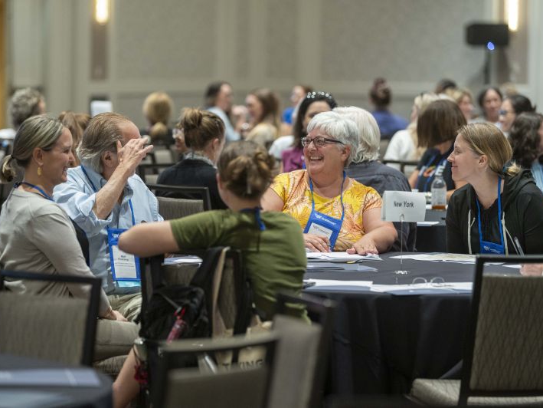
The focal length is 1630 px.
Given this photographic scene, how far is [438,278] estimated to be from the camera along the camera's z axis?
227 inches

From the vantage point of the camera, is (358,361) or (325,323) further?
(358,361)

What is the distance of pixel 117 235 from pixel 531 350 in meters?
2.07

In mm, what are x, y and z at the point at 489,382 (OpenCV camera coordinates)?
(644, 526, 4819)

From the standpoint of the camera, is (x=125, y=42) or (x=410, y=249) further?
(x=125, y=42)

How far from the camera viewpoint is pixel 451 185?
10.3 m

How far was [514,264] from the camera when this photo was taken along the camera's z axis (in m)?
6.39

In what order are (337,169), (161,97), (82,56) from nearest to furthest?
1. (337,169)
2. (161,97)
3. (82,56)

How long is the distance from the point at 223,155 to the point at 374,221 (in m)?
2.24

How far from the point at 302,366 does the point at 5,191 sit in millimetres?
8937

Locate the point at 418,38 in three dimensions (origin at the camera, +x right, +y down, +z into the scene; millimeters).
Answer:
(2093, -2349, 23230)

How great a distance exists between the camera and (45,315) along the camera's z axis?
441 centimetres

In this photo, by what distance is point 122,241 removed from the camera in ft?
16.2

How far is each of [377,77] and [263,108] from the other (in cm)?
679

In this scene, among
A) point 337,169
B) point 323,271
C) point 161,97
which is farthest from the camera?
point 161,97

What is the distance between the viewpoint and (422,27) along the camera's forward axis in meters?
23.2

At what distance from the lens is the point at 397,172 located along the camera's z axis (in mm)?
8500

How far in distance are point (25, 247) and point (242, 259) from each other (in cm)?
101

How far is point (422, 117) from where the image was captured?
35.7 ft

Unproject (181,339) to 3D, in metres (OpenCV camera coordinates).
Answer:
(-0.26, 0.39, 4.76)

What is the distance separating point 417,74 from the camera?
23.3 m

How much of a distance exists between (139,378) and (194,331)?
518 millimetres

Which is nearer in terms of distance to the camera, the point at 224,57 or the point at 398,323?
the point at 398,323
